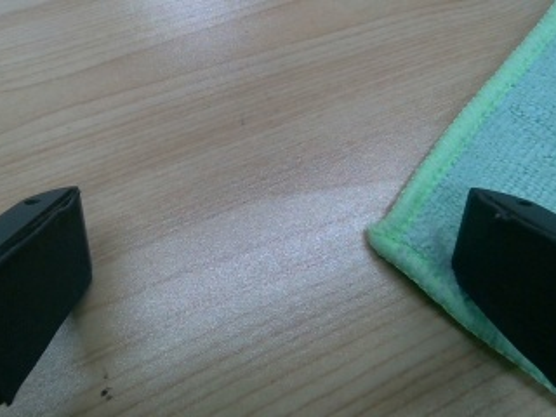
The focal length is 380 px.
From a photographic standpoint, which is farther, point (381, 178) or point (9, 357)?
point (381, 178)

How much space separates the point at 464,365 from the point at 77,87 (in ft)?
0.436

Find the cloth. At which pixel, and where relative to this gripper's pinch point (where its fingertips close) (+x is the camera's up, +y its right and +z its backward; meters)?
(520,131), offset (0.017, 0.071, -0.001)

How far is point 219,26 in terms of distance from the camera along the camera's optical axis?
0.128 m

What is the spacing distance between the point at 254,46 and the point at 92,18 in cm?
5.7

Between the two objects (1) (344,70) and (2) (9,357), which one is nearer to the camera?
(2) (9,357)

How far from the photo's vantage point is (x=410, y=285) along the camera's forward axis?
0.315 ft

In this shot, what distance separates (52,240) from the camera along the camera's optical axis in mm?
68

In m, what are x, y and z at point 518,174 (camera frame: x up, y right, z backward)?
(0.009, 0.063, -0.104)

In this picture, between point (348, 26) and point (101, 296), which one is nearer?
point (101, 296)

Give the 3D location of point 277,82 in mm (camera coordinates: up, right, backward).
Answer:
(40, -1, -121)

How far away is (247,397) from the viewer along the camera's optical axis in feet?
0.279

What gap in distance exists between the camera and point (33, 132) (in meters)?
0.106

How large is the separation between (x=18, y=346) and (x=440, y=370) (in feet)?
0.292

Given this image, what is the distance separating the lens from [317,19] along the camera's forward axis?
0.134 meters

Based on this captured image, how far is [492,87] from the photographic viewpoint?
117 mm

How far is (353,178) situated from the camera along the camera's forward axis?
0.361 ft

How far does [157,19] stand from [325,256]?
0.099 meters
